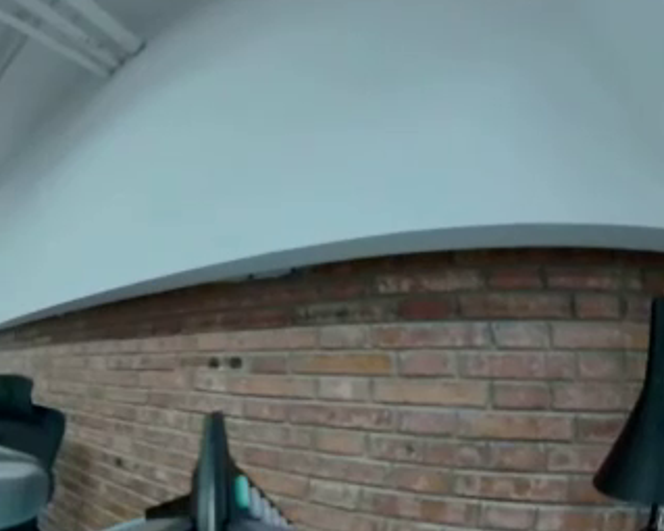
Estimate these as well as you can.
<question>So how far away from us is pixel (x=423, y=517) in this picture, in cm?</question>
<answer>50.1 centimeters</answer>
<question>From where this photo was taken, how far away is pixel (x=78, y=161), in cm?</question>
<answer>115.8 centimeters</answer>
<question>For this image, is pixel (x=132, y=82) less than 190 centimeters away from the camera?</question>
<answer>Yes</answer>
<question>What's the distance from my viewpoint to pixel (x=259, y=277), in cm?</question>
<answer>79.8 centimeters</answer>
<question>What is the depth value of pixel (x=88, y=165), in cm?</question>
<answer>109.6 centimeters</answer>
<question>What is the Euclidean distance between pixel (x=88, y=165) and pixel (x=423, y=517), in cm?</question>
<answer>163.9 centimeters</answer>
